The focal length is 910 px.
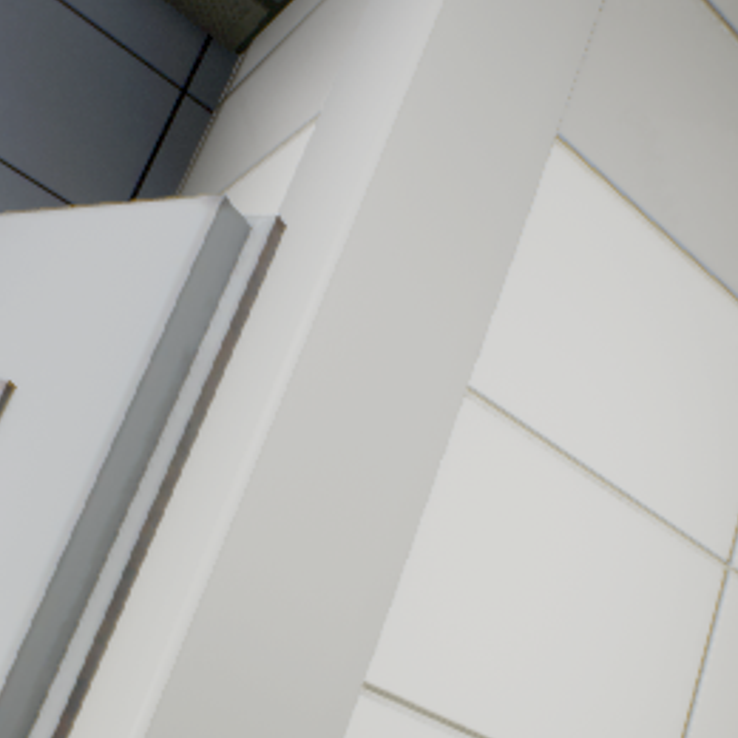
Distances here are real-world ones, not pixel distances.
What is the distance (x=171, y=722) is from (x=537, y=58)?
1.22 metres

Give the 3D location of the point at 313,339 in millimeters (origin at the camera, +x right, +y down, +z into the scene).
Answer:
(-83, -33, 1294)

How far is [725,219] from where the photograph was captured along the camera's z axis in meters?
1.93

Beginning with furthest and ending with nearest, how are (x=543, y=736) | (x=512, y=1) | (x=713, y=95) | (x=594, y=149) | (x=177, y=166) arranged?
(x=177, y=166) → (x=713, y=95) → (x=594, y=149) → (x=512, y=1) → (x=543, y=736)

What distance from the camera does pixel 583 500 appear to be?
1.59 m

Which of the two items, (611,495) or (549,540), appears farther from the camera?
(611,495)

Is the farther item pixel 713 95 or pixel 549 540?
pixel 713 95

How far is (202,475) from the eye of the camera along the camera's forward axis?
1298 millimetres

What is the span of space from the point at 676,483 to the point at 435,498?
57cm

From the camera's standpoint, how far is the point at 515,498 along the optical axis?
4.94 ft

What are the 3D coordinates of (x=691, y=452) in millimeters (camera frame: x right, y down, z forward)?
(601, 173, 1774)

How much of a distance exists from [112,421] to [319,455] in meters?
0.35

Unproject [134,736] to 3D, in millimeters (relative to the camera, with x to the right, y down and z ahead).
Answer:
(-291, 456, 1045)

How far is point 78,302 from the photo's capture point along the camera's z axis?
1144 millimetres

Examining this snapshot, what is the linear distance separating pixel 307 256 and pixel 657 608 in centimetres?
90

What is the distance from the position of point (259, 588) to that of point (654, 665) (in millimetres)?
838

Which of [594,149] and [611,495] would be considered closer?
[611,495]

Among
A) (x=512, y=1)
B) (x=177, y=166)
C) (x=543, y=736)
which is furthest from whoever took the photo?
(x=177, y=166)

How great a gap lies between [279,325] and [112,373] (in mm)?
365

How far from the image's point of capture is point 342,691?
1219mm

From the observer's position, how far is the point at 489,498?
147 centimetres

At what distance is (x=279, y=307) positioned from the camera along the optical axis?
4.58ft

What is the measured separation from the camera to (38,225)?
1287 mm
